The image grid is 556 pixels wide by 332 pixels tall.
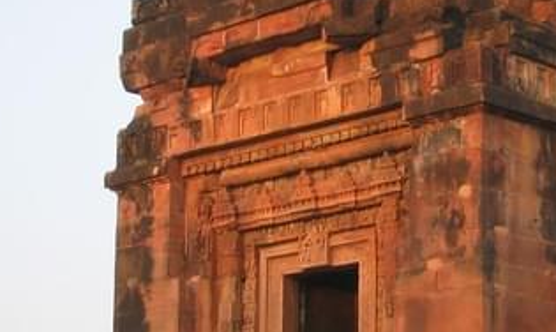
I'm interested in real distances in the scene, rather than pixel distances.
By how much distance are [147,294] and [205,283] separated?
60cm

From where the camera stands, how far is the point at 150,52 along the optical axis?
53.1ft

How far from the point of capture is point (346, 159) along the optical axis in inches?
570

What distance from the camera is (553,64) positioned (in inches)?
548

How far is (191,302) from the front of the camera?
1552 cm

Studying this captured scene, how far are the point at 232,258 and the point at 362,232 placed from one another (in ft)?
4.53

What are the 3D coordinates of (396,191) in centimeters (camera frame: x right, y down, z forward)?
(90, 19, 1407)

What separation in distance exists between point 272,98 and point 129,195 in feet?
5.96

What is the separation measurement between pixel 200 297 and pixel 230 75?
187cm

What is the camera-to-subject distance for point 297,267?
14970 millimetres

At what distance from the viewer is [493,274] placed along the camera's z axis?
43.1 feet

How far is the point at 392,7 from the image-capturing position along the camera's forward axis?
14.3m

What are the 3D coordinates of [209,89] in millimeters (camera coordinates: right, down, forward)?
(-578, -647, 15725)

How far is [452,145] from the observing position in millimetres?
13463

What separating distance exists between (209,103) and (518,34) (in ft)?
10.3

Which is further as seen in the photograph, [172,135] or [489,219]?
[172,135]

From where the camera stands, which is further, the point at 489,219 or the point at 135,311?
the point at 135,311

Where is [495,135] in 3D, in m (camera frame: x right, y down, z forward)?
(1.57, -0.23, 13.39)

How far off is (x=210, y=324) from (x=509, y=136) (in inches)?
129

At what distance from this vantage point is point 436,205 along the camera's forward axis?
1350cm
